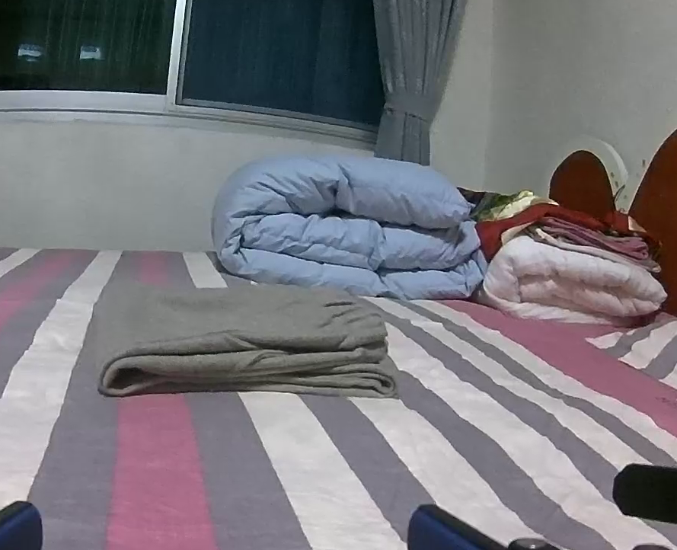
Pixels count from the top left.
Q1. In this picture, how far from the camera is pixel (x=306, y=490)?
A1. About 32.5 cm.

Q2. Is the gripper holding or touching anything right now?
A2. No, nothing visible in its grasp

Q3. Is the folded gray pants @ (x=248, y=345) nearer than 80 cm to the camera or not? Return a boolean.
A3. True

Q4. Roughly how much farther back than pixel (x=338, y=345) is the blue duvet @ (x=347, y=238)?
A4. About 55.4 cm.

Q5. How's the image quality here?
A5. Indoor light, a bit soft and grainy, but readable

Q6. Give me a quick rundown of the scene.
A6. A bed with a striped pink, grey and white sheet has a folded grey-green piece of fabric lying on it. Behind that are a folded light blue duvet and, to the right, a whitish rolled bedding bundle with reddish fabrics on top. A window with a grey curtain is at the back, and part of a brown headboard shows on the right.

